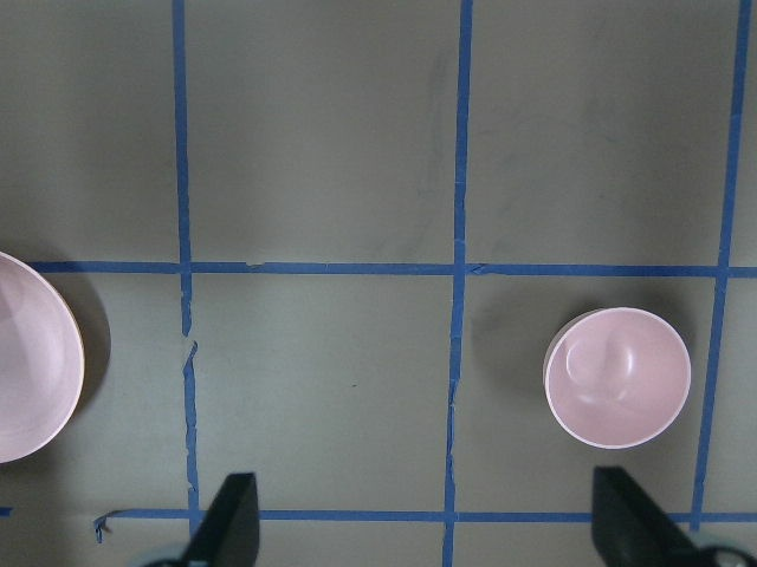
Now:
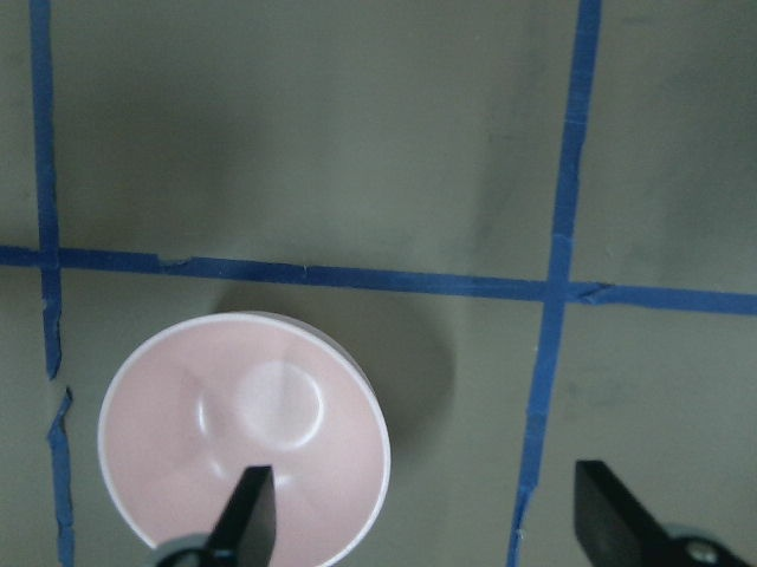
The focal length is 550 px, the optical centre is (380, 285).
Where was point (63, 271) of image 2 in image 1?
[193, 274]
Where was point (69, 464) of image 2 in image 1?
[194, 387]
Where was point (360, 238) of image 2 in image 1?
[355, 247]
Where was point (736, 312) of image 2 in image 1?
[552, 274]
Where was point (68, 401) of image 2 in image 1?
[195, 349]
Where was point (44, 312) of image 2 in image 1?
[182, 298]
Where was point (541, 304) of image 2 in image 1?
[452, 276]
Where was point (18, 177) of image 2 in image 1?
[169, 225]
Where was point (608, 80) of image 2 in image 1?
[475, 161]
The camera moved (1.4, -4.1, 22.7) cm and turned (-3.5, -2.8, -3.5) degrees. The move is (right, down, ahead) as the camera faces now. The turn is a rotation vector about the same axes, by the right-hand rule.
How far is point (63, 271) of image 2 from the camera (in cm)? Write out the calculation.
Match in image 1: (193, 274)
Lens distortion: small
Without the rotation = (193, 274) rotated by (3.5, 2.8, 3.5) degrees = (224, 230)
Disparity in x = 224 - 63 = 161 px
Pixels from centre = 224 - 380 = -156 px
Depth = (focal length * move right - pixels from centre * move ahead) / disparity = (550 * 1.4 - (-156) * 22.7) / 161 = (770 - (-3541.2)) / 161 = 4311.2 / 161 = 26.8 cm
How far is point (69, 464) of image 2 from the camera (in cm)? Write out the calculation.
Match in image 1: (194, 387)
Lens distortion: small
Without the rotation = (194, 387) rotated by (3.5, 2.8, 3.5) degrees = (220, 341)
Disparity in x = 220 - 69 = 151 px
Pixels from centre = 220 - 380 = -160 px
Depth = (focal length * move right - pixels from centre * move ahead) / disparity = (550 * 1.4 - (-160) * 22.7) / 151 = (770 - (-3632)) / 151 = 4402 / 151 = 29.2 cm
